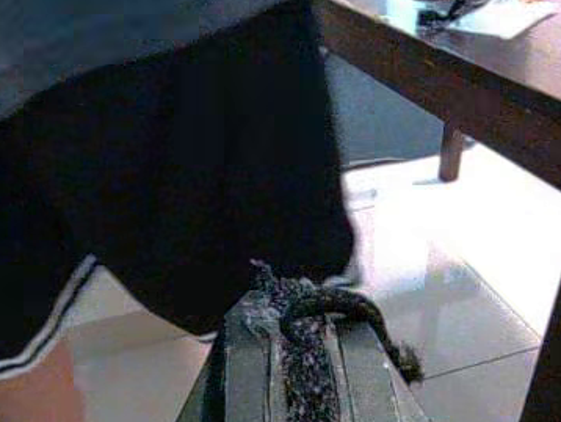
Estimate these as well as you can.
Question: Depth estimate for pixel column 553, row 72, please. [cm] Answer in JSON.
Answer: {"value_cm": 49.4}

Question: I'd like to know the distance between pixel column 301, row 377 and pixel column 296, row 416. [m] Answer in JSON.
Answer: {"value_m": 0.005}

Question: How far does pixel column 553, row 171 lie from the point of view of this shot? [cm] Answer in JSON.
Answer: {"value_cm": 47.9}

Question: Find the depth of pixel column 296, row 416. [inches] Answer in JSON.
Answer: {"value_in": 3.1}

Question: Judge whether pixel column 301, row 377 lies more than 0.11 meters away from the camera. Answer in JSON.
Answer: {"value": false}

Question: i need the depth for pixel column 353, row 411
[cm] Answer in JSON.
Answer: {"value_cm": 7.7}

